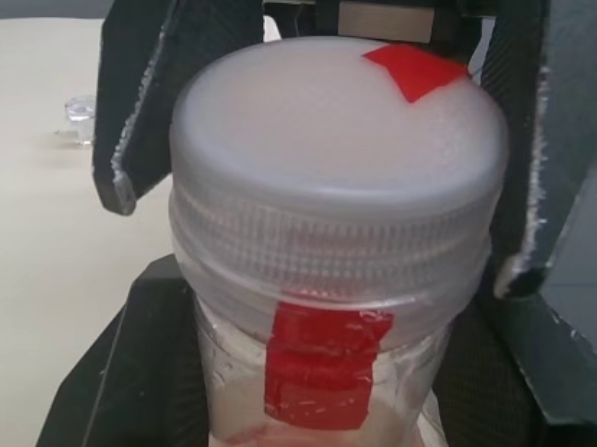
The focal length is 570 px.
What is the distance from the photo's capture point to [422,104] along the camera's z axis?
6.0cm

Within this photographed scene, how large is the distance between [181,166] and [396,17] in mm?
74

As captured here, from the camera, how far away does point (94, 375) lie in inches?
2.40

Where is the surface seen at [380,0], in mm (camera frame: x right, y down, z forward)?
(16, -43, 110)

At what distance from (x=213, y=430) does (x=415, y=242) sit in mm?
40

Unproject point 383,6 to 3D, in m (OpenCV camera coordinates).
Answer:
(0.017, -0.043, 0.111)

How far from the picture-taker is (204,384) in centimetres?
7.1

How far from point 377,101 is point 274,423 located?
3.8 cm

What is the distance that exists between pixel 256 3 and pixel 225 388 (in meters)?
0.069

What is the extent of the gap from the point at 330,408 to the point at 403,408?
0.039 feet

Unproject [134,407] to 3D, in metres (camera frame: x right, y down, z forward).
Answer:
(-0.017, 0.019, 0.057)

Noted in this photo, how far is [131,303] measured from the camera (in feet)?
0.224

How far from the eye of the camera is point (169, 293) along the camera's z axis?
69 mm

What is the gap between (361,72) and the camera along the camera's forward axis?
0.063 meters

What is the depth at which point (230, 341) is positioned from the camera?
6.2 cm

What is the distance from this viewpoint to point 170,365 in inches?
2.38

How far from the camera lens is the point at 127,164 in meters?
0.061

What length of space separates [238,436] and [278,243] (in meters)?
0.033
